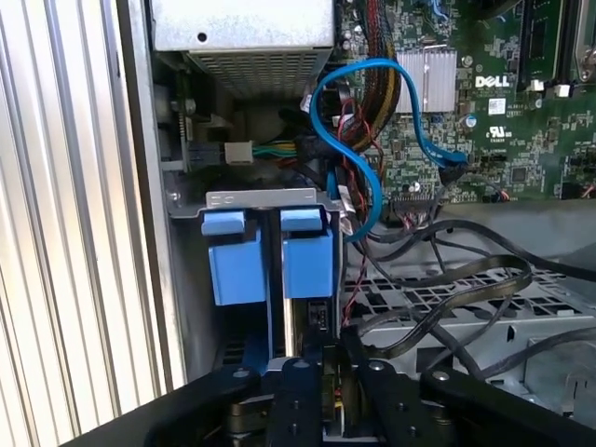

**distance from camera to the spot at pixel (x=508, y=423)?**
80 millimeters

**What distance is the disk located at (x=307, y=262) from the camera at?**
149 millimeters

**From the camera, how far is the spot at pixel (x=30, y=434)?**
321 millimeters

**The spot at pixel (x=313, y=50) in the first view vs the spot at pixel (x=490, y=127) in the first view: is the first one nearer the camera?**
Yes

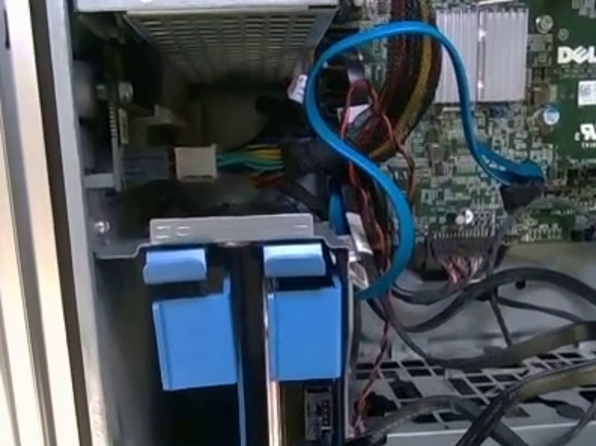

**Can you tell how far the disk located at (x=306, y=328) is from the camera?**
159 millimeters

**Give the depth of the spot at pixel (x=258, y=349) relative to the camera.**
182 millimeters

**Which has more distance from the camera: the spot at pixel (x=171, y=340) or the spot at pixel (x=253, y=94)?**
The spot at pixel (x=253, y=94)

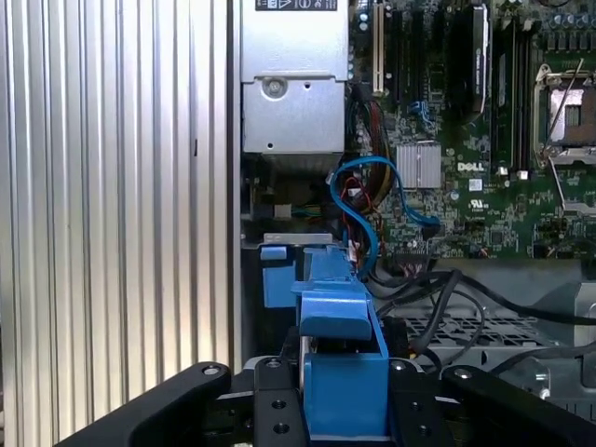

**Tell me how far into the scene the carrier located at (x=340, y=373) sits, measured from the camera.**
106 millimeters

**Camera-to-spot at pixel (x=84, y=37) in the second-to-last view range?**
153 millimeters

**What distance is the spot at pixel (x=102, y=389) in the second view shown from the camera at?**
153 millimeters

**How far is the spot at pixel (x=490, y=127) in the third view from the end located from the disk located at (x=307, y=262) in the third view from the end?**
220 millimeters

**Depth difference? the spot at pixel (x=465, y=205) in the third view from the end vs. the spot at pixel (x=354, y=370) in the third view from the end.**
196 millimeters

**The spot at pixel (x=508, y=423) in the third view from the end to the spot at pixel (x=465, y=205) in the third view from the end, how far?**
255 millimeters

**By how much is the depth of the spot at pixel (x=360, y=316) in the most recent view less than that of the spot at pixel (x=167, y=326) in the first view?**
37 millimeters

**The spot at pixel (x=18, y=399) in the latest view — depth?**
395 millimeters

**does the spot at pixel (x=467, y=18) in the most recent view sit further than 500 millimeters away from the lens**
No

